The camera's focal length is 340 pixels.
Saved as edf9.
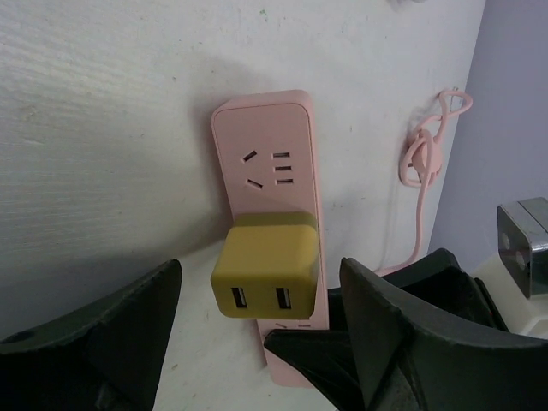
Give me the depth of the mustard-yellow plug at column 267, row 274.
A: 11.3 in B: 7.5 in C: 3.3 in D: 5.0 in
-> D
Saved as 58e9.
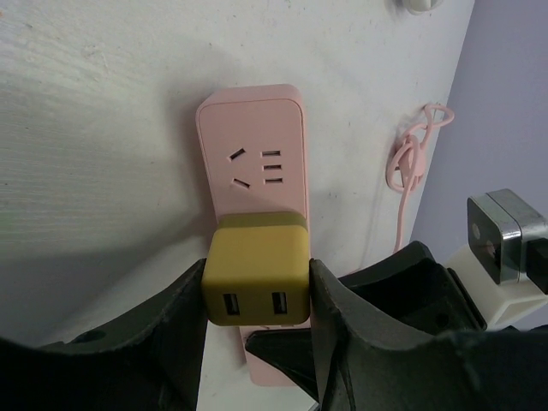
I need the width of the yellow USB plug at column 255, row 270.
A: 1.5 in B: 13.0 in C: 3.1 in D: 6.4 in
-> A
